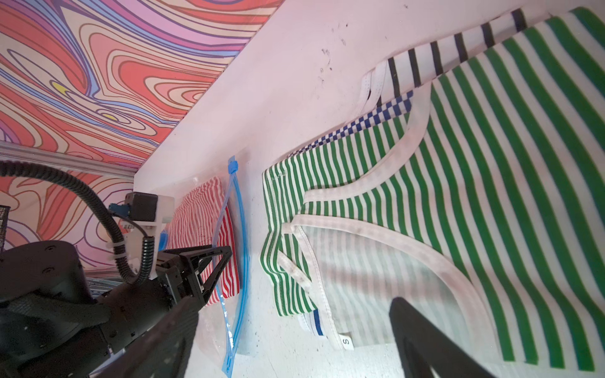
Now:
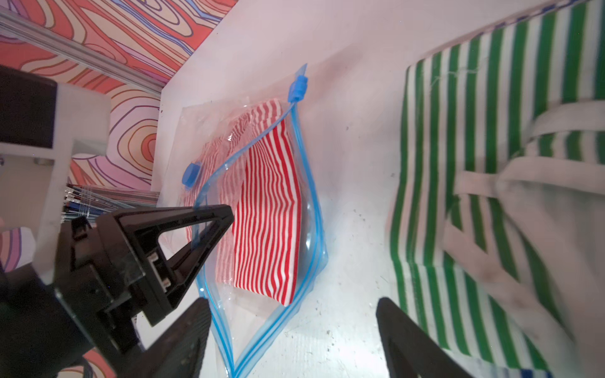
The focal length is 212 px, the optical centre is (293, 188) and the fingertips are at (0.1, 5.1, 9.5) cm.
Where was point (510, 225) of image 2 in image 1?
[298, 246]
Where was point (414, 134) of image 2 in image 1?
[270, 204]
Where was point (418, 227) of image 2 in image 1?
[271, 253]
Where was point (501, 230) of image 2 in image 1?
[297, 249]
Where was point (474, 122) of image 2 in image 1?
[288, 198]
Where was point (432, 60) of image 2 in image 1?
[269, 170]
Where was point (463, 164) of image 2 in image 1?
[288, 218]
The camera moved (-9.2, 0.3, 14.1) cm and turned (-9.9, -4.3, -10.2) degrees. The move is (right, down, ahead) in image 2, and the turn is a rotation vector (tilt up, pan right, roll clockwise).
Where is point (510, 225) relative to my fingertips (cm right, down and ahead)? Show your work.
Same point in image 1: (298, 246)
Lens distortion: small
With the camera's turn undone = (298, 246) rotated by (9.9, 4.3, 10.2) degrees = (307, 210)
Shift in x = 307 - 510 = -203 px
Pixels from centre = 307 - 293 = 14 px
Depth = (focal length * move right - pixels from centre * move ahead) / shift = (212 * (-9.2) - 14 * 14.1) / (-203) = (-1950.4 - 197.4) / (-203) = -2147.8 / (-203) = 10.6 cm
Right of the camera ~ 10.9 cm
Down from the camera ~ 1.7 cm
From the fingertips = (right, down, depth) - fingertips = (10.9, 1.7, 10.6) - (0.1, 5.1, 9.5) = (10.8, -3.4, 1.1) cm
Between the fingers? no
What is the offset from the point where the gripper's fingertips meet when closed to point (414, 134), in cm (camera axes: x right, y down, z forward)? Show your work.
Same point in image 1: (270, 204)
Lens distortion: small
With the camera's turn undone = (270, 204) rotated by (9.9, 4.3, 10.2) degrees = (287, 165)
Shift in x = 287 - 414 = -127 px
Pixels from centre = 287 - 293 = -6 px
Depth = (focal length * move right - pixels from centre * move ahead) / shift = (212 * (-9.2) - (-6) * 14.1) / (-127) = (-1950.4 - (-84.6)) / (-127) = -1865.8 / (-127) = 14.7 cm
Right of the camera ~ 8.5 cm
Down from the camera ~ -3.5 cm
From the fingertips = (right, down, depth) - fingertips = (8.5, -3.5, 14.7) - (0.1, 5.1, 9.5) = (8.4, -8.6, 5.2) cm
Between the fingers? no
